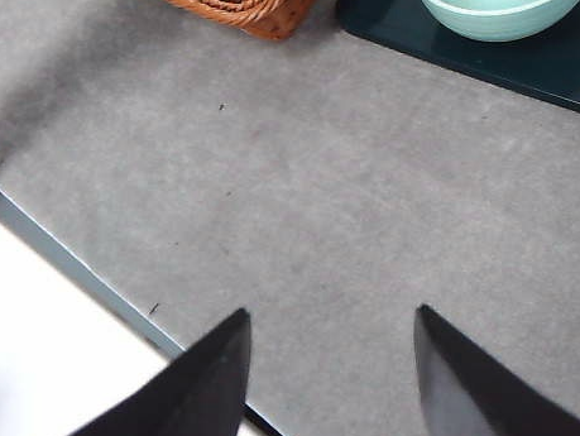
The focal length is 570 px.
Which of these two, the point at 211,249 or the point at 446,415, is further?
the point at 211,249

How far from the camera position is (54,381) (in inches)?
15.54

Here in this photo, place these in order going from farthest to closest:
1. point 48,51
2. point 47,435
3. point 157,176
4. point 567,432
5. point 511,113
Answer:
point 48,51, point 157,176, point 47,435, point 511,113, point 567,432

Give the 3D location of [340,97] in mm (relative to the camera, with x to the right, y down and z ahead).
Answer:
(36, -85, 400)

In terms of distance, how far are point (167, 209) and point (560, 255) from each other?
0.859 feet

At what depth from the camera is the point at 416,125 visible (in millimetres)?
368

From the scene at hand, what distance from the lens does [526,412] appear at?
78 millimetres

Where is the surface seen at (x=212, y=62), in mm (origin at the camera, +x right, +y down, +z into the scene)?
(-62, -125, 459)

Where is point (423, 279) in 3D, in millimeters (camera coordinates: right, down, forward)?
(77, 36, 327)

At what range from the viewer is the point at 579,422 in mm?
77

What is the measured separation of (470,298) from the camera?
31.3 cm

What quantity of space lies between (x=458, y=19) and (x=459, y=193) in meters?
0.104

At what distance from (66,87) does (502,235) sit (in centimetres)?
38.9

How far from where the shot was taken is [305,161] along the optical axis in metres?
0.389

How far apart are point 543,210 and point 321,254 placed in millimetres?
134

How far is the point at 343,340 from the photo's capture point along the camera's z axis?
33.1 cm

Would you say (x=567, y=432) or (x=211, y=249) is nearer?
(x=567, y=432)

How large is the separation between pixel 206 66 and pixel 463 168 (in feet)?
0.748

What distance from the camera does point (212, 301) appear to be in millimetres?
373

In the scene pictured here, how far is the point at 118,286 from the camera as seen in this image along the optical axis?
0.405 m

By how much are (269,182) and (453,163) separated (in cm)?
12.4

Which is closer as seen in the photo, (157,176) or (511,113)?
(511,113)

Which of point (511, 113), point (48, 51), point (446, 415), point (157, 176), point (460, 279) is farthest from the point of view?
point (48, 51)
